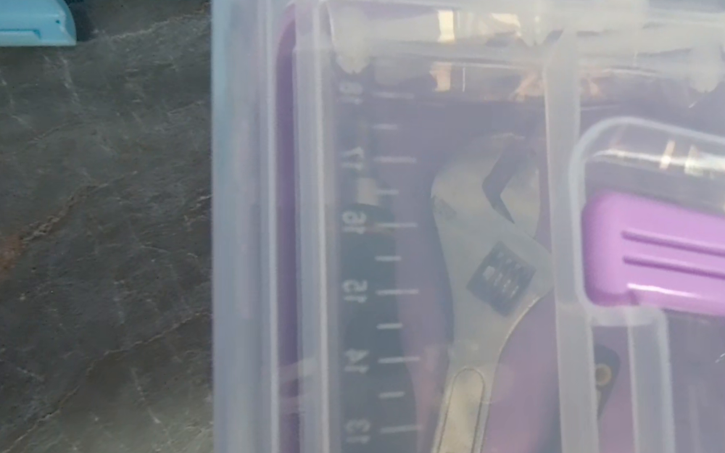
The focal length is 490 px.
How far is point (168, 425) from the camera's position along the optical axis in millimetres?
196

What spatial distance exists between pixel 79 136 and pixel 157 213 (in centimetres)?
3.9

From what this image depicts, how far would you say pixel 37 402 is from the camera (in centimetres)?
20.1

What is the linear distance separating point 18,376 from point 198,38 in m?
0.14

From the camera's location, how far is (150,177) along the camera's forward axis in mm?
217

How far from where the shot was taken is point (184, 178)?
0.708 feet

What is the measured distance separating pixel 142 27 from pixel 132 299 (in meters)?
0.10

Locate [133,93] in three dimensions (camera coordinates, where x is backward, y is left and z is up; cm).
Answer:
(-22.4, 8.4, 4.5)

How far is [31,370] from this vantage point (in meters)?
0.20

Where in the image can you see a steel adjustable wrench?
(473, 356)

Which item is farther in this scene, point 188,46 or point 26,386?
point 188,46

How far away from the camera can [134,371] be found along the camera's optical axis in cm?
20.1

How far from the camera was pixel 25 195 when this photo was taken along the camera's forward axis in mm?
217

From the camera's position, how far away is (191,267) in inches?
8.21

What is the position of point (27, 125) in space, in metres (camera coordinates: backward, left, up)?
(-0.223, 0.120, 0.032)
